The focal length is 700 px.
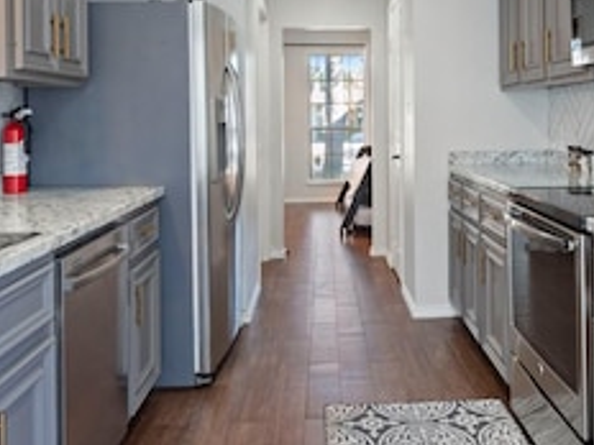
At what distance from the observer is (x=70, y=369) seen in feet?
7.44

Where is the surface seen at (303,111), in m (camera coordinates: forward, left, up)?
(9.68, -0.13, 1.59)

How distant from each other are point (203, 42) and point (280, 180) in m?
3.37

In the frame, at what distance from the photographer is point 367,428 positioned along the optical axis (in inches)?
117

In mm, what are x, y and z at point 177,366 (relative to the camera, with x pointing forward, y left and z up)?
(3478, 522, -628)

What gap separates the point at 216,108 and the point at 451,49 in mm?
1567

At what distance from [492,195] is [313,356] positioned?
132cm

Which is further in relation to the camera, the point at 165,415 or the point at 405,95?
the point at 405,95

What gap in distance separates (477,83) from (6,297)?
310 centimetres

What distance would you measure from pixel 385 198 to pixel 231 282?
2.68 m

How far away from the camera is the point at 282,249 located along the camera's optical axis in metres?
6.55

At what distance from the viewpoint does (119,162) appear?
3294mm

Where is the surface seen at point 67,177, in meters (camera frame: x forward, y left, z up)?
(3.31, 1.01, 0.23)

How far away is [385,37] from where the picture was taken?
20.8ft

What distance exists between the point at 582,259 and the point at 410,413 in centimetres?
131

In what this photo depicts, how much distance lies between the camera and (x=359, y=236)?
289 inches

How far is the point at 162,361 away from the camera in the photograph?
11.4 feet

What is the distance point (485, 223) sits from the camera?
10.9 ft

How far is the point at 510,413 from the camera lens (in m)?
3.02
